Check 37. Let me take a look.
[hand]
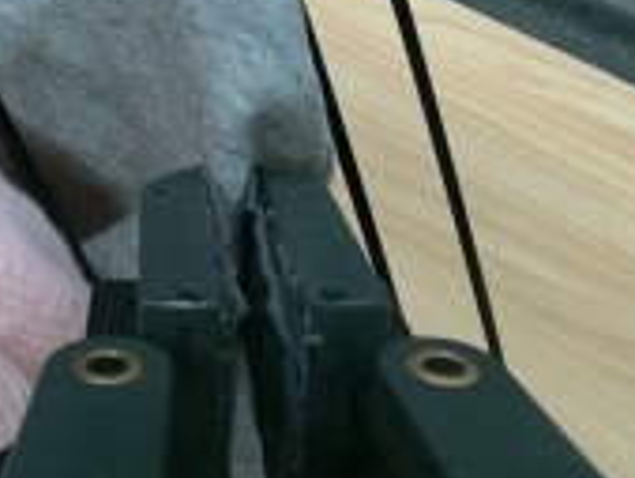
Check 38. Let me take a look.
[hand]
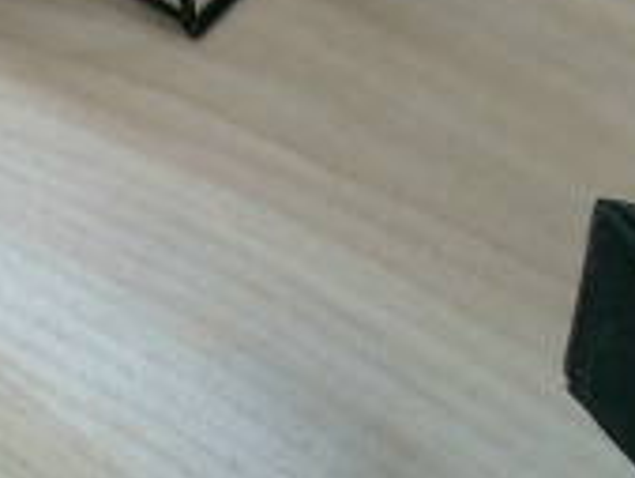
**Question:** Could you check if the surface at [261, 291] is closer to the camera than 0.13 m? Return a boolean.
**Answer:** false

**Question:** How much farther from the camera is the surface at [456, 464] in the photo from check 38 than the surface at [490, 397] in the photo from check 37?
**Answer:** 0.085 m

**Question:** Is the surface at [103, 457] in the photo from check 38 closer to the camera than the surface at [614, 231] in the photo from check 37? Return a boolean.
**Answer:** true

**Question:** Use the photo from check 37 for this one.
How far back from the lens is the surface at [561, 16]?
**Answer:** about 1.290 m

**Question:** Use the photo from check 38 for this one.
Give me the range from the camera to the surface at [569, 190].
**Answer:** about 0.187 m

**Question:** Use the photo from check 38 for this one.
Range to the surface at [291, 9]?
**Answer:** about 0.199 m

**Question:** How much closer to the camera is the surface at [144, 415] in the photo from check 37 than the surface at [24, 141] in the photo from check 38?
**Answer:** 0.111 m

